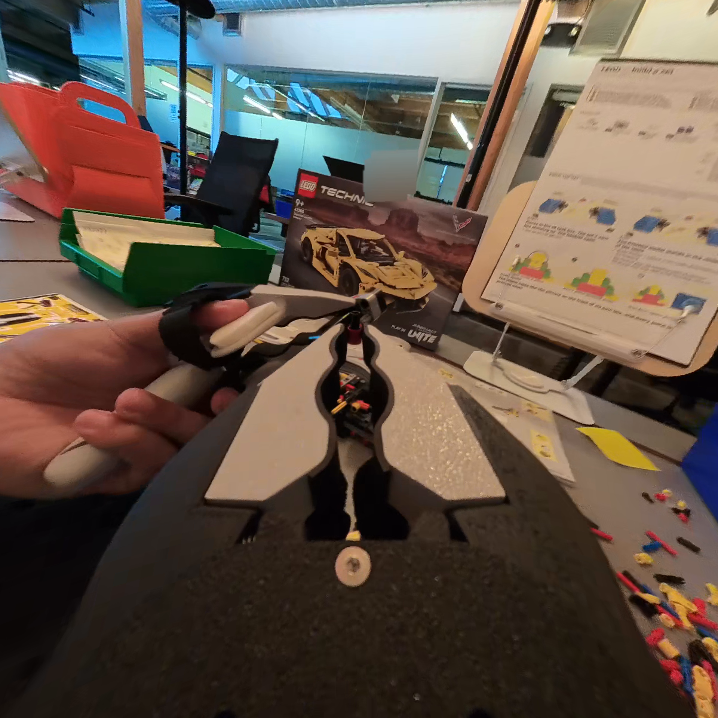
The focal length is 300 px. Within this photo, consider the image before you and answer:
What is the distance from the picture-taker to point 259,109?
15.887 feet

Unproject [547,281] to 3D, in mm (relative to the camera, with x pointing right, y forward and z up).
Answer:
(302, 483, 124)

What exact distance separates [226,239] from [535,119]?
382.4cm

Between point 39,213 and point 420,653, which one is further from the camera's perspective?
point 39,213

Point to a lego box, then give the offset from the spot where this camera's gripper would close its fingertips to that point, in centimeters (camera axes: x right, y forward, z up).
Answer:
[380,256], offset (4.4, 44.5, 18.8)

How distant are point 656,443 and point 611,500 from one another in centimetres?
26.7

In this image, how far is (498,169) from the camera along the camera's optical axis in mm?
3318

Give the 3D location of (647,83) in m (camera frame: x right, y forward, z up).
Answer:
(0.453, 0.473, 0.433)

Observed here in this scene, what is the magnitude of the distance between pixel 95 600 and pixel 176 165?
4802 mm

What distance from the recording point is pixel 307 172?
0.601 metres

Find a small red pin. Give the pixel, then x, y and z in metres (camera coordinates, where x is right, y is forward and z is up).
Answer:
[354,335], at (-0.002, 0.152, 0.012)

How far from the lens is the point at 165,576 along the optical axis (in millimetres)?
52

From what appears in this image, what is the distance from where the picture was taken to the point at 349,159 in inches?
167.72

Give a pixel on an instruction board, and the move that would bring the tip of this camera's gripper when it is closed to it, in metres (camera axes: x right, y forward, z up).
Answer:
(606, 217), offset (0.381, 0.311, 0.202)

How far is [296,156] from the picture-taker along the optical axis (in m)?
4.587

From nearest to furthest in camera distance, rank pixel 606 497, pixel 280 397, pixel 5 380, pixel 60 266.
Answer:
pixel 280 397 → pixel 5 380 → pixel 606 497 → pixel 60 266

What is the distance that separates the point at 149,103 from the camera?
4889 mm

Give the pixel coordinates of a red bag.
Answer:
(89, 155)

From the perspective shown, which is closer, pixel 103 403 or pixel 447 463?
pixel 447 463

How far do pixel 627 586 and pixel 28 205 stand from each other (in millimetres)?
1435

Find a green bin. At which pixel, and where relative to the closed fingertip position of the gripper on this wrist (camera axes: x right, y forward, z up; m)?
(163, 264), offset (-0.300, 0.311, 0.130)

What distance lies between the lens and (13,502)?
0.171 meters

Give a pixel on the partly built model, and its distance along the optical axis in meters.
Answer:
(351, 404), 0.319 meters
